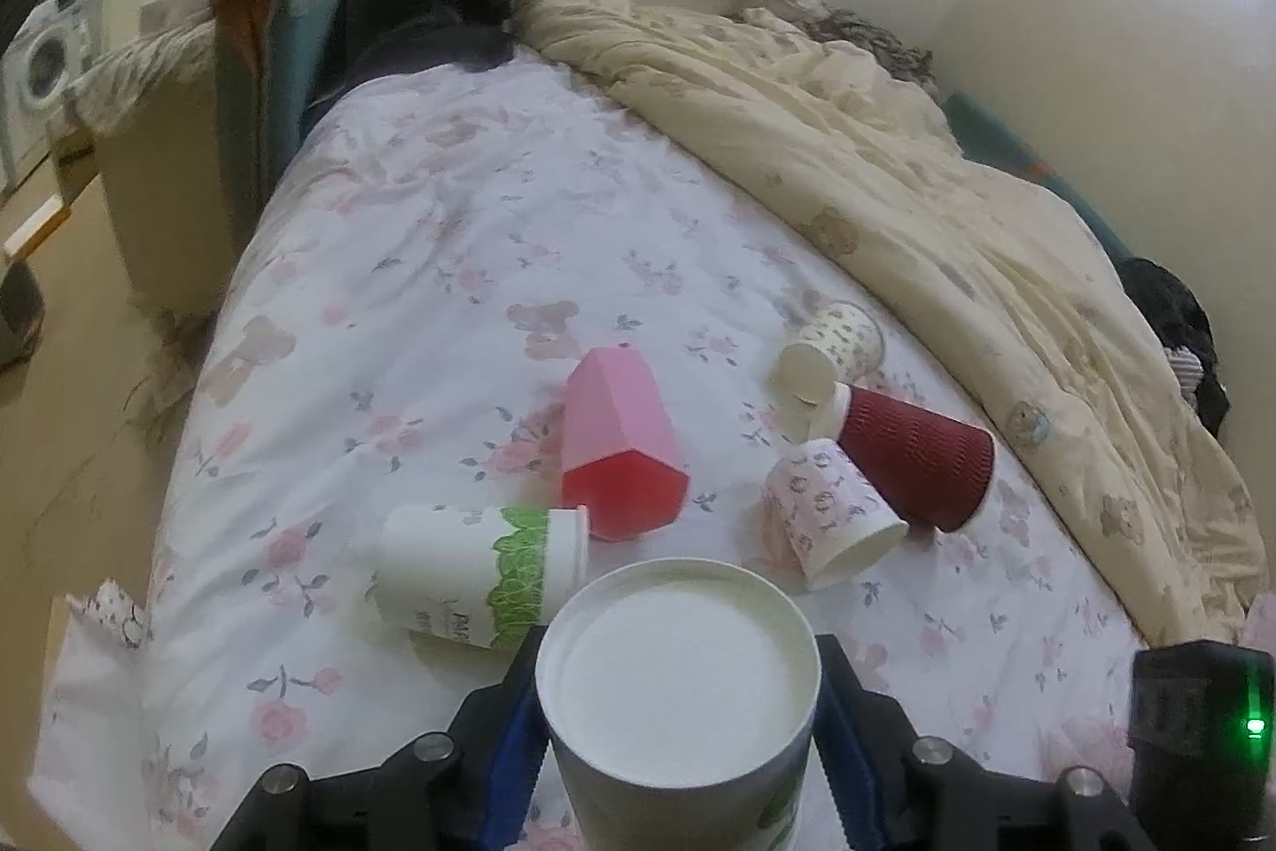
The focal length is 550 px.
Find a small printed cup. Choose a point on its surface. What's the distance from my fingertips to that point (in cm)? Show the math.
Where the fingertips would meet: pixel (680, 648), depth ≈ 13.1 cm
Small printed cup: pixel (837, 519), depth ≈ 29.0 cm
Ahead = object depth - fingertip depth = 29.0 - 13.1 = 15.9 cm
Right of the fingertips ≈ 8.6 cm
Down from the fingertips ≈ -2.8 cm
Total distance = √(ahead² + right² + down²) = √(15.9² + 8.6² + (-2.8)²) = 18.3 cm
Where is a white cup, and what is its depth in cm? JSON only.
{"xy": [680, 671], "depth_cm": 9.4}
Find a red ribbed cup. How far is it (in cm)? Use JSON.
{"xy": [931, 463], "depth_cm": 34.5}
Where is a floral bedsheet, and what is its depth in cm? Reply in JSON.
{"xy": [463, 230], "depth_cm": 35.2}
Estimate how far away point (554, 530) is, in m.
0.21
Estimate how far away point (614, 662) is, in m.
0.10
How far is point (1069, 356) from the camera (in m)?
0.58
